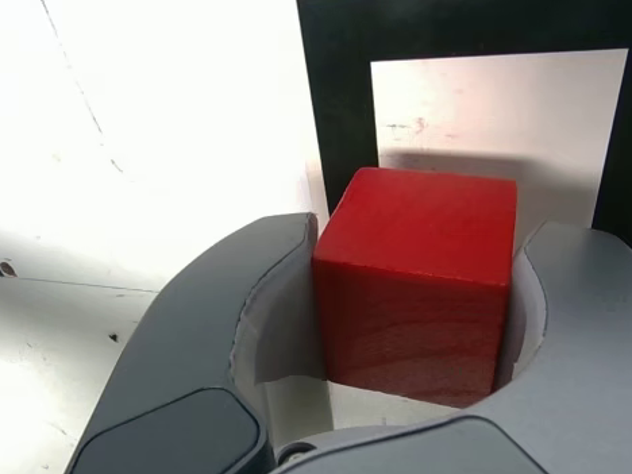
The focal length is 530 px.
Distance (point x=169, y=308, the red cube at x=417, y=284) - 4.7 centimetres
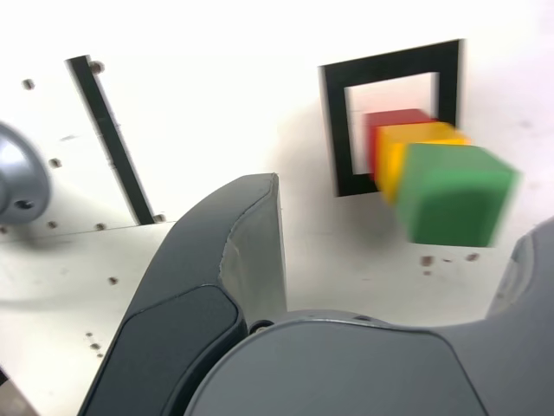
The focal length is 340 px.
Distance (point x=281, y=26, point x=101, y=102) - 15.6 centimetres
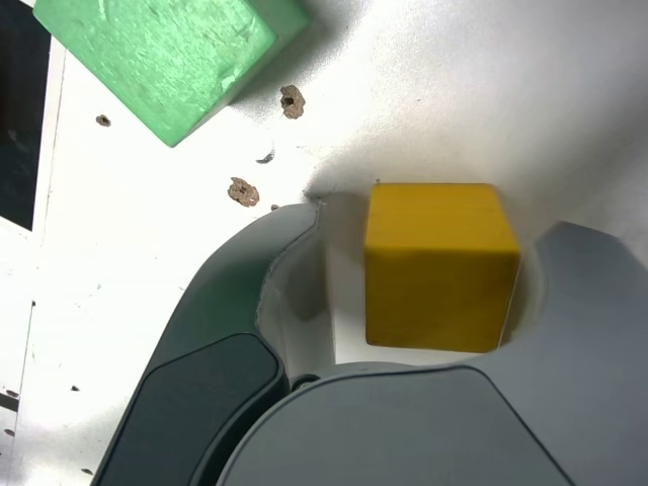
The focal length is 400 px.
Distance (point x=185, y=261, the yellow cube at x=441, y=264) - 11.7 centimetres
